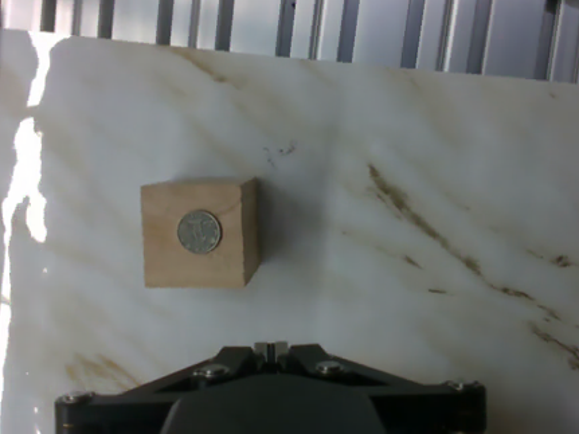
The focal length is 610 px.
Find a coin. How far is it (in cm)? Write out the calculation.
Position in the image: (199, 230)
Edges: (177, 231), (220, 231)
Span in pixels = 220 - 177 = 43 px
Actual span ~ 2.5 cm
Distance = focal length * actual span / span in pixels = 610 * 2.5 / 43 = 35.5 cm
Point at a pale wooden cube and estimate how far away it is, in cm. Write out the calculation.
Position in the image: (177, 268)
Edges: (198, 181), (203, 287)
Span in pixels = sqrt((203 - 198)**2 + (287 - 181)**2) = 106 px
Actual span ~ 6.0 cm
Distance = focal length * actual span / span in pixels = 610 * 6.0 / 106 = 34.5 cm
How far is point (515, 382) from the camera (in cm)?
38.6
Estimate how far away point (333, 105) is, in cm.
38.8
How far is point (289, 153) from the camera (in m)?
0.394
